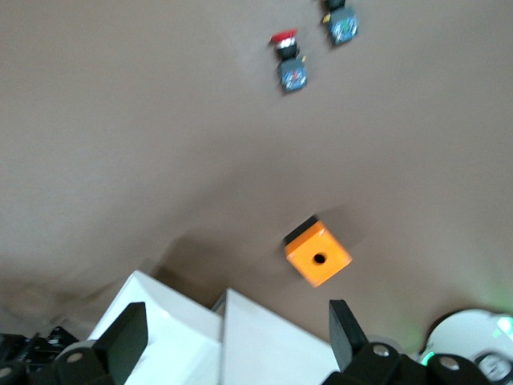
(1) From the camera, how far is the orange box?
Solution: 489 millimeters.
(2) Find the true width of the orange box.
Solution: 98 millimeters.
